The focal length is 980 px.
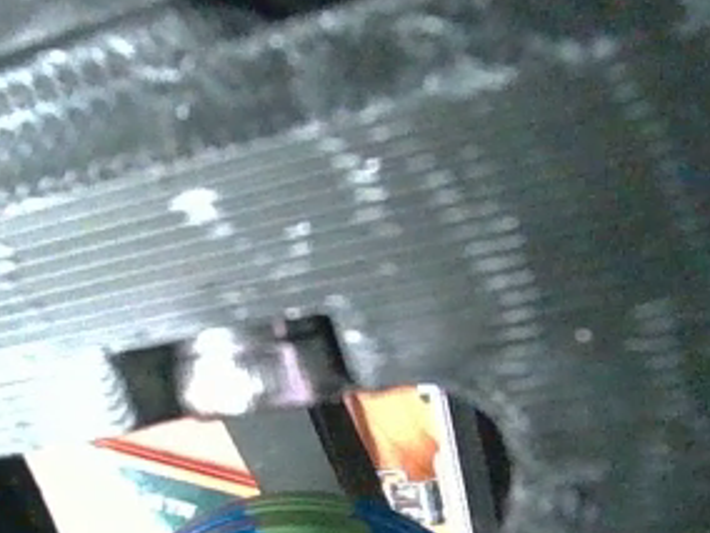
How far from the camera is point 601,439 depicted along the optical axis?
3.8 cm

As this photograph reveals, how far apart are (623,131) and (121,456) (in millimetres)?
333

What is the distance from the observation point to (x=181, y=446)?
343mm

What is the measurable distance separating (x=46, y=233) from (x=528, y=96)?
0.067 feet

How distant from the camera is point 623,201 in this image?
1.43 inches

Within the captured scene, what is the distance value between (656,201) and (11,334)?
27 millimetres

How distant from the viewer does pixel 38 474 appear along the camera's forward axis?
1.152 feet

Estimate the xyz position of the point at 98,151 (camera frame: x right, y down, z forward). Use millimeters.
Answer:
(-10, -5, 40)

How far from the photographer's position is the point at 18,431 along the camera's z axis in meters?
0.04

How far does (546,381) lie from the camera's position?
0.125ft

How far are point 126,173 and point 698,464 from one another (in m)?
0.03

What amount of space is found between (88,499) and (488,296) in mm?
337

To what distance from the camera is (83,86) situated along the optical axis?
0.04 meters

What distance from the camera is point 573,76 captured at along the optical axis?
0.116ft

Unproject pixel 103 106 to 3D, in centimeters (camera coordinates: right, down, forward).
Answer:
(-1.0, -0.6, 3.9)

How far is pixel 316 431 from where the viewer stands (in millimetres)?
123

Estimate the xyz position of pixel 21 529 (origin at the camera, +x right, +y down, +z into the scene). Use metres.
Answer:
(-0.021, 0.016, 0.059)
